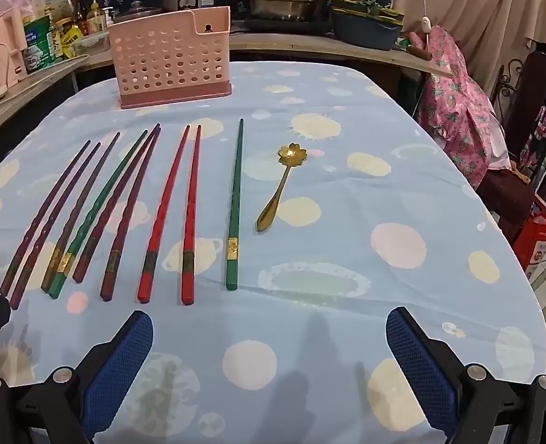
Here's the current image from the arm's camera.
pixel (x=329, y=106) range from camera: 38.8 centimetres
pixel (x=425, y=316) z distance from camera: 16.3 centimetres
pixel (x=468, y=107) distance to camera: 75.9 centimetres
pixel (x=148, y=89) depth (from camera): 38.6 centimetres
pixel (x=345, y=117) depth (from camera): 36.6 centimetres
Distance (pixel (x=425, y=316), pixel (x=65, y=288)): 25.6 centimetres
